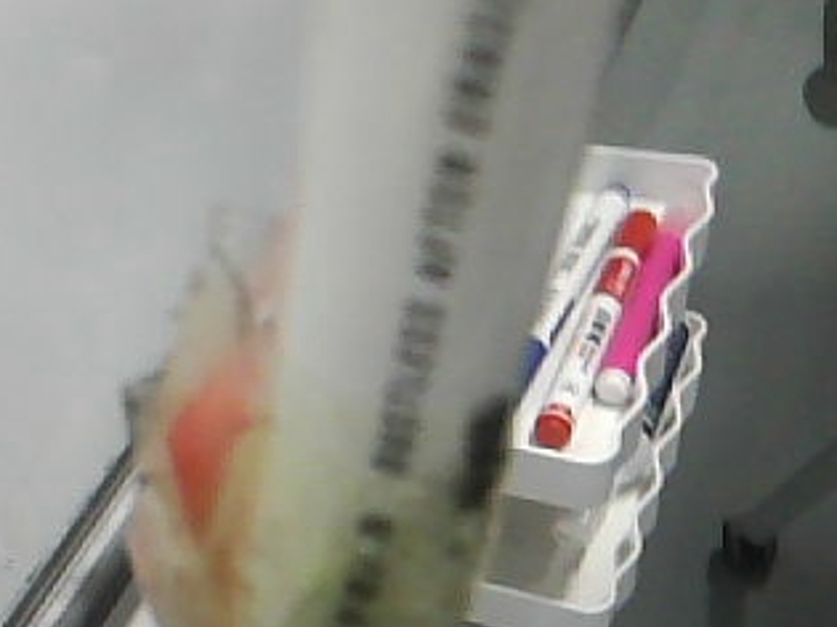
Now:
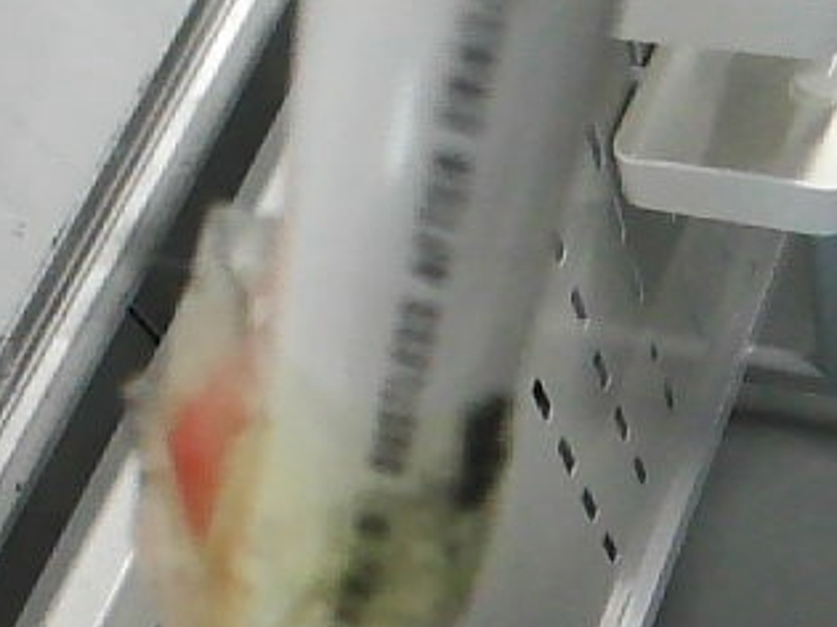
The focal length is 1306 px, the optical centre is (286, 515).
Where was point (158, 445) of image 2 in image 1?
moved
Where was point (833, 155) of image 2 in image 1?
[585, 586]
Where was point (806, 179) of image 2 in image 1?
[567, 602]
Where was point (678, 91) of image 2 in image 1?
hidden
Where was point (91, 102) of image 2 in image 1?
[69, 473]
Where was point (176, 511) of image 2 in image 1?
moved
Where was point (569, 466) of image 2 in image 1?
out of view
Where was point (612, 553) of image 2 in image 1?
out of view
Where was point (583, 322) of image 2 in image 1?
out of view
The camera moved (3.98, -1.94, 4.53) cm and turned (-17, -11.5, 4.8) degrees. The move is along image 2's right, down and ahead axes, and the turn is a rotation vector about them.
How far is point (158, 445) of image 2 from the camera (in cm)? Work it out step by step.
Match in image 1: it moved, so can't triangulate
Depth by eye ≈ 9.3 cm
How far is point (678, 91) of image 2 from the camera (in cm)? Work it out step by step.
Match in image 1: hidden, so can't triangulate
Depth by eye ≈ 47.3 cm
